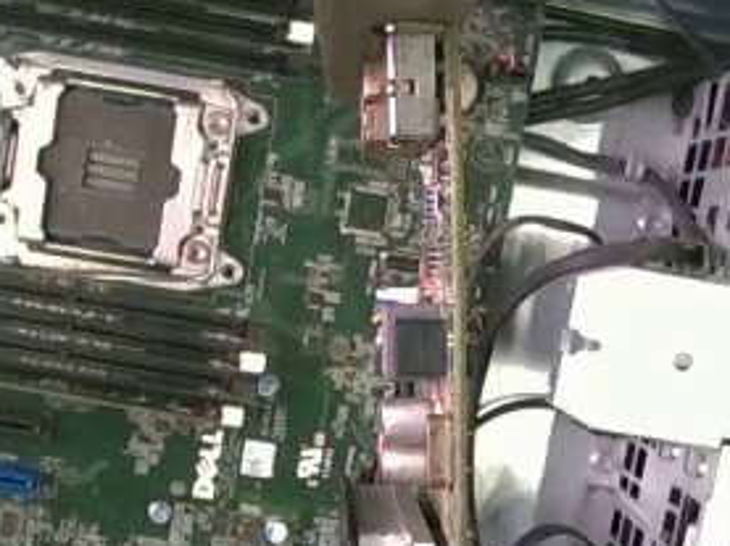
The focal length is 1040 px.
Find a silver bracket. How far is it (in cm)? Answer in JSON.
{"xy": [668, 357], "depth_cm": 30.4}
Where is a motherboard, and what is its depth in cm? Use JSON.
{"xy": [59, 304], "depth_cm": 37.4}
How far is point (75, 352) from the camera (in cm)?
37.6
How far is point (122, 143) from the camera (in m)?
0.368
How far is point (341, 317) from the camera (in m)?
0.382
